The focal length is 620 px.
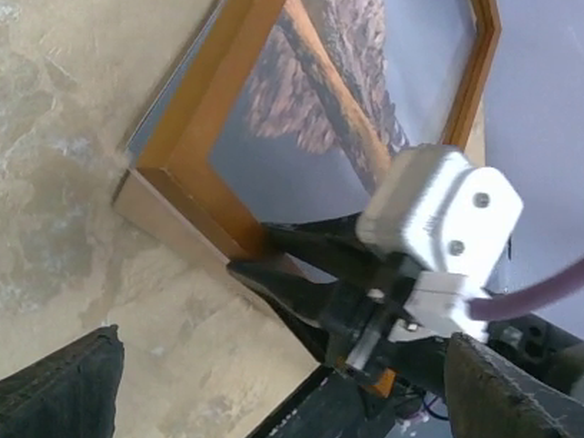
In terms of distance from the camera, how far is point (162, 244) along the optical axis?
0.365 metres

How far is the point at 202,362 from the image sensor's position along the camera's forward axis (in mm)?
403

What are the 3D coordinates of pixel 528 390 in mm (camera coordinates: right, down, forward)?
(41, 29, 102)

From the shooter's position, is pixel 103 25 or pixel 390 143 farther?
pixel 390 143

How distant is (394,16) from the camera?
534 millimetres

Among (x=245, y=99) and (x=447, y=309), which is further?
(x=245, y=99)

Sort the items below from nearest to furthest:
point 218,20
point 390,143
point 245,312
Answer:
point 218,20 < point 245,312 < point 390,143

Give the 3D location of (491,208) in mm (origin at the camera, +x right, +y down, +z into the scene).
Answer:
(70, -4, 212)

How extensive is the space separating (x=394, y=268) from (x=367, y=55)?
341 millimetres

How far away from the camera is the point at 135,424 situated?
0.364 m

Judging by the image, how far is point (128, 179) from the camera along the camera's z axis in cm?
33.9

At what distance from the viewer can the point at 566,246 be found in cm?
80.6

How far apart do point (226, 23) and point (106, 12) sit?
0.063 m

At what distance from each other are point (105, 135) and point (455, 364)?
249 millimetres

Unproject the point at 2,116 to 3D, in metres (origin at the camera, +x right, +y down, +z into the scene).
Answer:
(-0.131, -0.046, 0.285)

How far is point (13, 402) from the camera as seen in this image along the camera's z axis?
95mm

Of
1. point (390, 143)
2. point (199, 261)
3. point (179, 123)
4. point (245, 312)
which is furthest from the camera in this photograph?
point (390, 143)

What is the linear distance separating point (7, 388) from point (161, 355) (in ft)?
0.918

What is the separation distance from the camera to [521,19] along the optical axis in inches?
28.80

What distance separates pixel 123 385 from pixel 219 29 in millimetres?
205

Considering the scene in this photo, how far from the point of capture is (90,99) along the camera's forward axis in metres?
0.319

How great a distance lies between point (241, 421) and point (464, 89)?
16.83 inches

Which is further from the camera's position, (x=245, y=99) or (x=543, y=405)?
(x=245, y=99)
